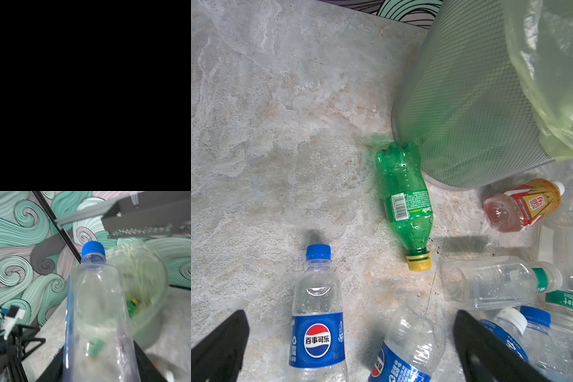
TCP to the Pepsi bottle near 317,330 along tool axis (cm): 7.4
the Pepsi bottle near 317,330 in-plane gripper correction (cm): left: 3.1; down: 11.8
